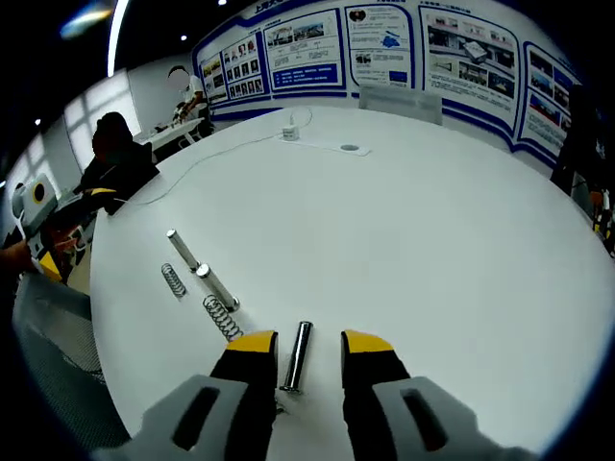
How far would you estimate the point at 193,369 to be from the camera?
125mm

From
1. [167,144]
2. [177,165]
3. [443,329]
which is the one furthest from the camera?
[167,144]

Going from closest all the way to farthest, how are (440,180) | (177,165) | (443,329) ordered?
(443,329) < (440,180) < (177,165)

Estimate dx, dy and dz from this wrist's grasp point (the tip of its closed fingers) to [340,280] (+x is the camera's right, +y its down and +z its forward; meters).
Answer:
(0.023, -0.021, 0.058)

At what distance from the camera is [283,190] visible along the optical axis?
1.006 feet

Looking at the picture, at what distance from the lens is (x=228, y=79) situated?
99.16 inches

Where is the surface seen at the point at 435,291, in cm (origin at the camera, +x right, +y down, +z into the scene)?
(11.8, 5.1, 16.1)

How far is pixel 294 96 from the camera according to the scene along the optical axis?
218.8 cm

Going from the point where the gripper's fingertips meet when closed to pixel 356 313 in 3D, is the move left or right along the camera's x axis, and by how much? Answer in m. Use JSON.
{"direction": "right", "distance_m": 0.034}

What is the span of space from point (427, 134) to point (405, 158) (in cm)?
29.2

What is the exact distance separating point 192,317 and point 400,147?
514mm

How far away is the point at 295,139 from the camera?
0.486 m

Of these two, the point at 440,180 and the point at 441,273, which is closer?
the point at 441,273

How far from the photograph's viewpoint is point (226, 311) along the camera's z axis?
162mm

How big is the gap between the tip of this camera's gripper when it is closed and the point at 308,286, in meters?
0.060

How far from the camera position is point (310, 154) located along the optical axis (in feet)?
1.336

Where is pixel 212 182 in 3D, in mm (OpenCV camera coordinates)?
(-198, -110, 363)

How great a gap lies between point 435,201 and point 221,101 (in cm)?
425.8

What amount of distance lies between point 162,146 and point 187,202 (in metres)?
2.158

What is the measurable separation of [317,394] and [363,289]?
0.326 ft

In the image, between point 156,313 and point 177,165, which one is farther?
point 177,165

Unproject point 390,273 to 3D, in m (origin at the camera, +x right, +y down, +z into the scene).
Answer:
(0.077, 0.035, 0.183)

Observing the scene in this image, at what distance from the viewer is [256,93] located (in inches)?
97.73

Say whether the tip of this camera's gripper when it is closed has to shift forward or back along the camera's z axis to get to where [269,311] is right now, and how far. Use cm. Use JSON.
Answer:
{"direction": "forward", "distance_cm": 4.2}

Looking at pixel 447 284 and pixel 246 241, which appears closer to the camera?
pixel 447 284

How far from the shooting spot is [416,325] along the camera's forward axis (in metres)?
0.142

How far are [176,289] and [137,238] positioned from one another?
7.52 inches
